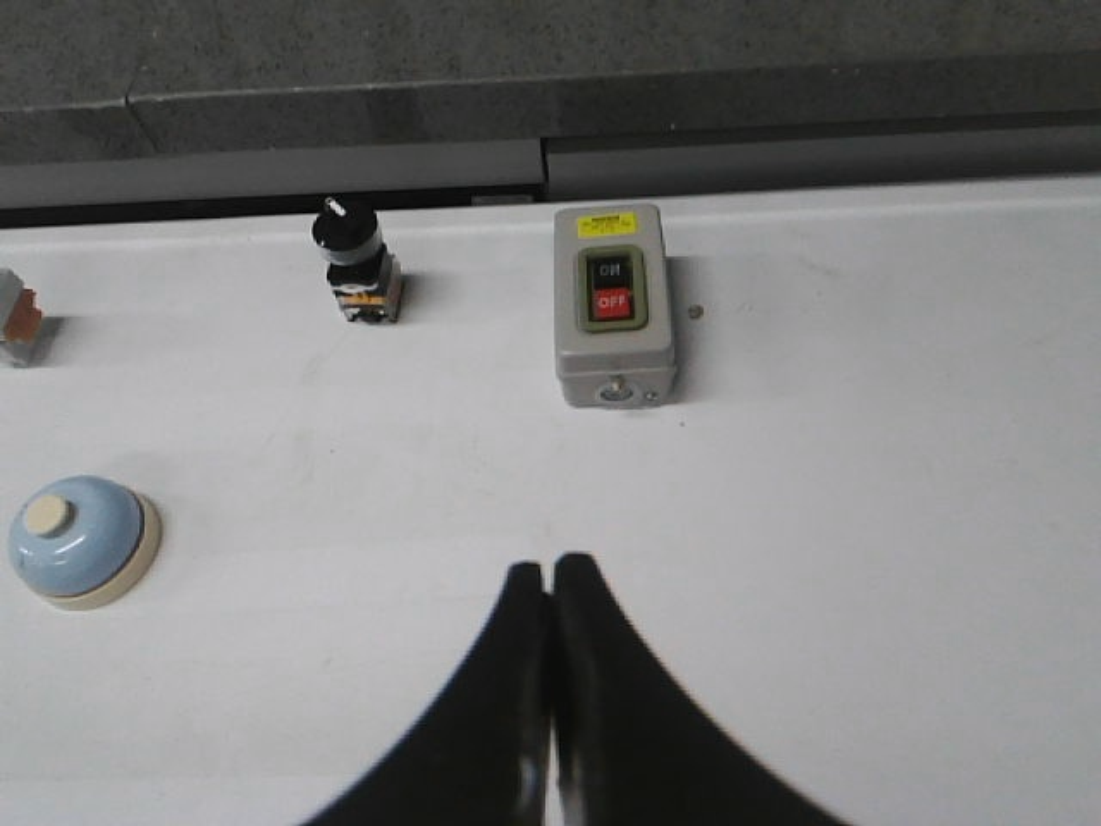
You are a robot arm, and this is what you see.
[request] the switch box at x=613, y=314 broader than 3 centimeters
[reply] yes
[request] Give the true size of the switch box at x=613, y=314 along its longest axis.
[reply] 10.5 centimeters
